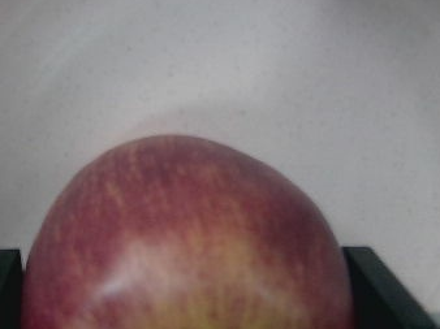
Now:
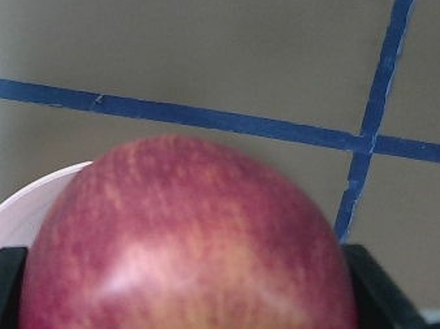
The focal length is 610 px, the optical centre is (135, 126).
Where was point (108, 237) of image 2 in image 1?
moved
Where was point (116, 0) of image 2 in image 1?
out of view
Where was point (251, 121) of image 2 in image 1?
out of view
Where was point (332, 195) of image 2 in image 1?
out of view
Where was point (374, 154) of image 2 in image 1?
out of view
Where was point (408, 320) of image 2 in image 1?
on the gripper
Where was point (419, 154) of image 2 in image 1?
out of view
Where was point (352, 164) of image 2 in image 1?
out of view
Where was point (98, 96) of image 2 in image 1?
out of view
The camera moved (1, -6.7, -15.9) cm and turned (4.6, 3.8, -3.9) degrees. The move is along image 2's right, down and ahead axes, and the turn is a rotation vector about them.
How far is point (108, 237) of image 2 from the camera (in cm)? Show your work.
Same point in image 1: it moved, so can't triangulate
Depth by eye ≈ 12.1 cm
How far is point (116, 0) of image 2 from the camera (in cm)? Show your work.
Same point in image 1: out of view, so can't triangulate
Depth by eye ≈ 29.2 cm
